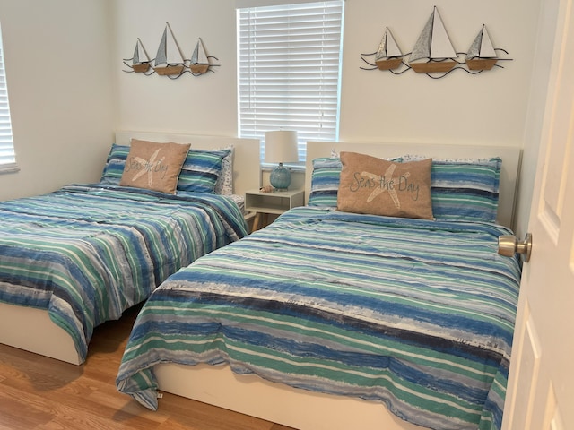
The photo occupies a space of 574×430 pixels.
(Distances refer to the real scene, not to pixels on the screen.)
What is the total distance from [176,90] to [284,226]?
1947mm

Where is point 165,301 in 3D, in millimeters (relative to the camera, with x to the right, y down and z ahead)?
(-487, 347, 1817)

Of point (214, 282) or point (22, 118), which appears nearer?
point (214, 282)

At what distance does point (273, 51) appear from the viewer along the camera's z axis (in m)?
3.52

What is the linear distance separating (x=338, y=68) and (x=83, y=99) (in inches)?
83.8

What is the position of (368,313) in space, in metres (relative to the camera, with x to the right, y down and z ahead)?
(0.27, 0.33, 1.53)

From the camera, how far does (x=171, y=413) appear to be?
184 centimetres

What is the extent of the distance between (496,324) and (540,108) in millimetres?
1338

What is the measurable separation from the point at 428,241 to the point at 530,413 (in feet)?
5.04

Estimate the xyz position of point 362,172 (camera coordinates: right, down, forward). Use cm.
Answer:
(47, -26, 279)

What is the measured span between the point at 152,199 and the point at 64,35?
5.11 feet

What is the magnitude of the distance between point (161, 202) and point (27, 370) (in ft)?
4.37

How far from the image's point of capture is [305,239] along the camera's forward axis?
2.27 meters

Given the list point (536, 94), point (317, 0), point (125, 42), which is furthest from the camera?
point (125, 42)

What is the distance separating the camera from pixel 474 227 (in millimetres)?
2467

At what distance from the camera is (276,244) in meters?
2.20

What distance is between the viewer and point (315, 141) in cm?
346

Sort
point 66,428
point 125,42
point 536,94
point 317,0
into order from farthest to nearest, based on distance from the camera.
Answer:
point 125,42 → point 317,0 → point 536,94 → point 66,428

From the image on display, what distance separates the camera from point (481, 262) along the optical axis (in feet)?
6.34

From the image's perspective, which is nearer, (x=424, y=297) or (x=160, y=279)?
(x=424, y=297)

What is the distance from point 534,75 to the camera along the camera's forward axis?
8.93 ft

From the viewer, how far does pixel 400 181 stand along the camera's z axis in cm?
270

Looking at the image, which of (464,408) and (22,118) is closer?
(464,408)
